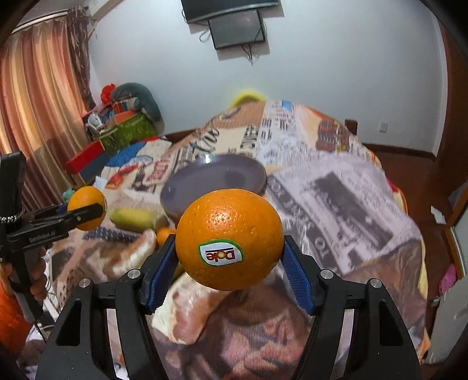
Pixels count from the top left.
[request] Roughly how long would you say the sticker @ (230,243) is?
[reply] 0.020 m.
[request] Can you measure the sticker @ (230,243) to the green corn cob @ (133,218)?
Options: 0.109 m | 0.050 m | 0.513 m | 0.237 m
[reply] 0.237 m
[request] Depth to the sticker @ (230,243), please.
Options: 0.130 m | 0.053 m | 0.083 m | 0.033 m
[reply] 0.083 m
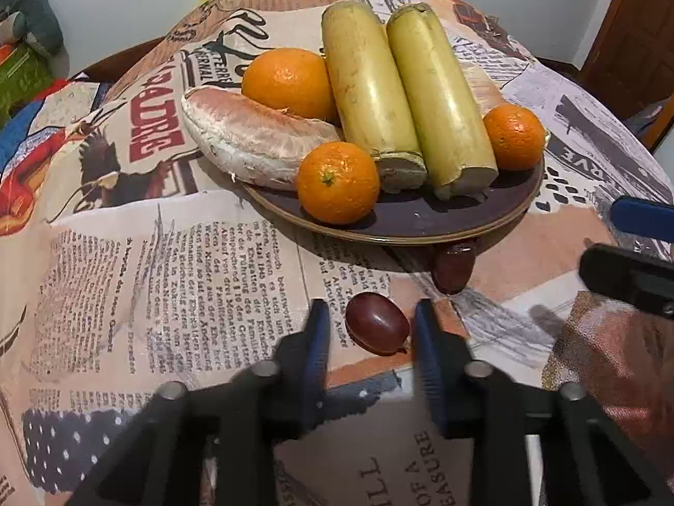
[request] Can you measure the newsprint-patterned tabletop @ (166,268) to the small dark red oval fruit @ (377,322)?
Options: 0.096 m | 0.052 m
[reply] 0.096 m
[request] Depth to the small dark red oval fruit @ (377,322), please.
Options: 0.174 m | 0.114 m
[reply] 0.114 m
